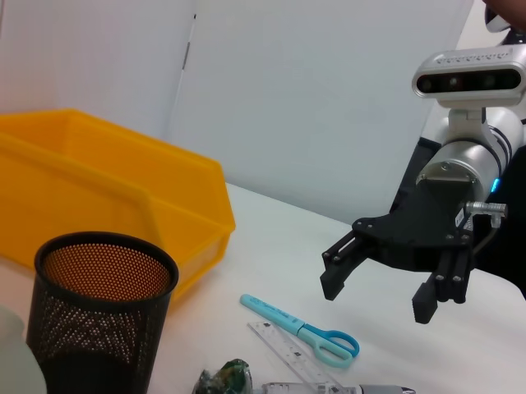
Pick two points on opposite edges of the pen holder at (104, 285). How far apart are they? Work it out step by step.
Real size ≈ 7.4 cm
Edges: (31, 308), (163, 322)
Size in the image = √((163 − 31)² + (322 − 308)²) = 133 px
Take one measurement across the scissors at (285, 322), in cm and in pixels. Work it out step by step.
Real size ≈ 11.9 cm
Edges: (240, 300), (354, 357)
Size in the image = √((354 − 240)² + (357 − 300)²) = 127 px
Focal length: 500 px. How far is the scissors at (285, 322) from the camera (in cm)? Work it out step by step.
Distance from the camera = focal length × real size / size in the image = 500 × 11.9 / 127 = 46.9 cm
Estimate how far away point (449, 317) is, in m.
0.591
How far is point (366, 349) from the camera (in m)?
0.480
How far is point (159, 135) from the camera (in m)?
0.820
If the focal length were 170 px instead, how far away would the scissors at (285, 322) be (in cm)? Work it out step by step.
Distance from the camera = focal length × real size / size in the image = 170 × 11.9 / 127 = 15.9 cm
